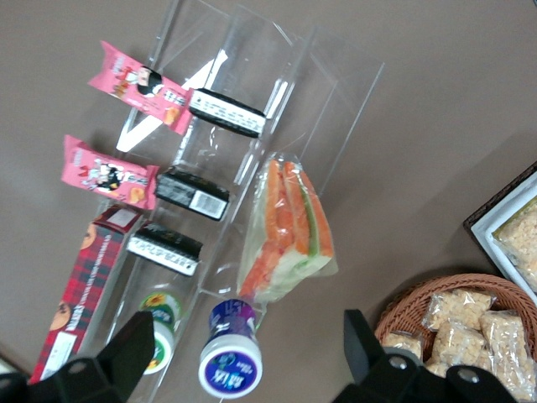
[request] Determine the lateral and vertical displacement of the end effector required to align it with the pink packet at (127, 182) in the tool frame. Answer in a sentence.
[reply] Slide 16.9 cm left and 4.6 cm up.
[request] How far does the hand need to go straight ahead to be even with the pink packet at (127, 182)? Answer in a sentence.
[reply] I'd say 24.8 cm.
